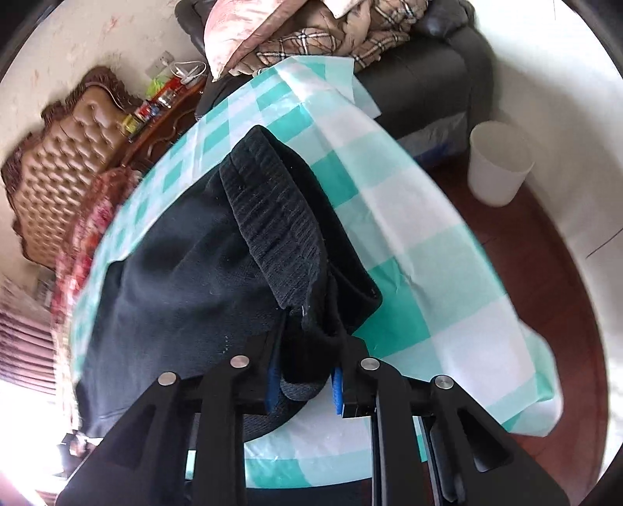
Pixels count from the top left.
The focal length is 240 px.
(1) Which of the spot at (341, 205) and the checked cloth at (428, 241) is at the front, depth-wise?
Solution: The checked cloth at (428, 241).
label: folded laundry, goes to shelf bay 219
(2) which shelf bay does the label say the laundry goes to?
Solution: bay 219
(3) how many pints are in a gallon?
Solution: 8 pints
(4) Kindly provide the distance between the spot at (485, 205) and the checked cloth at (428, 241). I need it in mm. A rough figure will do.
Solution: Around 807 mm.
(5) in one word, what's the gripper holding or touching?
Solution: fabric
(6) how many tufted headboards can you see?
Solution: there is one tufted headboard.
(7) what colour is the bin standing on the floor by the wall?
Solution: the bin is white.
